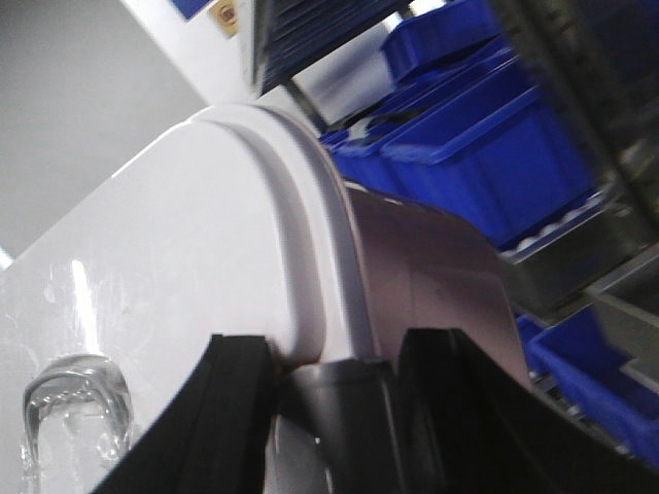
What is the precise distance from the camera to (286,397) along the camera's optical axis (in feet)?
0.356

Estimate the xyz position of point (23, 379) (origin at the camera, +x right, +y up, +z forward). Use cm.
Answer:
(-11.5, -5.6, 19.5)

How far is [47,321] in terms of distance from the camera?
18.2 centimetres

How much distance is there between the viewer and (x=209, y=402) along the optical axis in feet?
0.281

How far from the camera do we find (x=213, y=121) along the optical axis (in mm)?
152

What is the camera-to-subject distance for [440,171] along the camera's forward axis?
70.9 cm

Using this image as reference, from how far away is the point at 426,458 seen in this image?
3.19 inches

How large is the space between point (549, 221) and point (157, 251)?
0.672m

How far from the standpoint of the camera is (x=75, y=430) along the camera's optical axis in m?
0.159

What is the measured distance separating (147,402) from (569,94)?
53.2cm

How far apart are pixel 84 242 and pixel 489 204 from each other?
0.608 m

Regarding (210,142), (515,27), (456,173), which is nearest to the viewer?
(210,142)

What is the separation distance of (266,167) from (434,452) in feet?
0.254

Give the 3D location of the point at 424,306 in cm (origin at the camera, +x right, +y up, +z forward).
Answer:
(2.6, -2.1, 14.0)

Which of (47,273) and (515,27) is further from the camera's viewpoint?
(515,27)

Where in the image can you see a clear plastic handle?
(77, 401)

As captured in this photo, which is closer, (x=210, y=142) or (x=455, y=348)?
(x=455, y=348)

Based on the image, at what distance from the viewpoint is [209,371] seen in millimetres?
94
